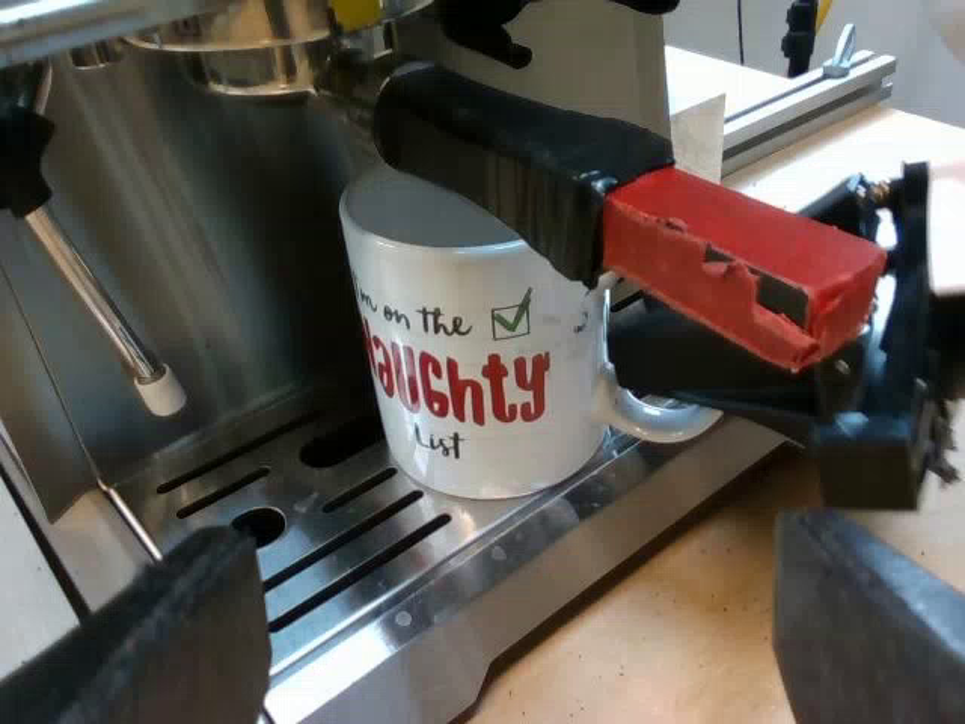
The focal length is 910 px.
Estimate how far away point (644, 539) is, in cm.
33.2
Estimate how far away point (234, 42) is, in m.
0.190
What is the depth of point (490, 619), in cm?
28.5
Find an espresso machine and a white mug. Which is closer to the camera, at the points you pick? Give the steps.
Espresso machine: pixel (186, 391), depth ≈ 32.6 cm
White mug: pixel (501, 395), depth ≈ 27.3 cm
Compare the depths: 27.3 < 32.6
Closer: white mug
